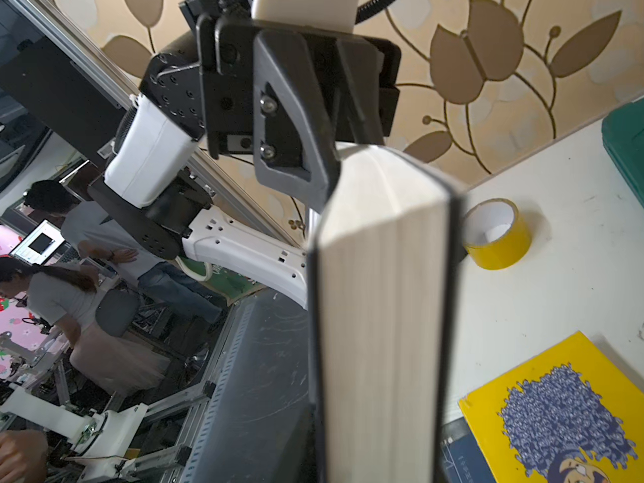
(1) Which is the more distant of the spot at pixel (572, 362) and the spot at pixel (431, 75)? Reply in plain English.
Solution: When the spot at pixel (572, 362) and the spot at pixel (431, 75) are compared by camera distance, the farther is the spot at pixel (431, 75).
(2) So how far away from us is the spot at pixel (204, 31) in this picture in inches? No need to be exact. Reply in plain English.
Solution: The distance between the lens and the spot at pixel (204, 31) is 7 inches.
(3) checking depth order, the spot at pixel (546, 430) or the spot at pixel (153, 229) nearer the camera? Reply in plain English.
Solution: Of the two, the spot at pixel (546, 430) and the spot at pixel (153, 229), the one nearest the camera is the spot at pixel (546, 430).
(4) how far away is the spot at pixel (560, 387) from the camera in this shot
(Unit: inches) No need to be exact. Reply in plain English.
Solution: Measured from the camera, the spot at pixel (560, 387) is 12 inches away.
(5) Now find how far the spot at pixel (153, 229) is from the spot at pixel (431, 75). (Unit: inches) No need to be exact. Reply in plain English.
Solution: The Euclidean distance from the spot at pixel (431, 75) to the spot at pixel (153, 229) measures 20 inches.
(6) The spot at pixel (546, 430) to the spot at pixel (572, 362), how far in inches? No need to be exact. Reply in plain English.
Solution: Going straight from the spot at pixel (546, 430) to the spot at pixel (572, 362) covers 3 inches.
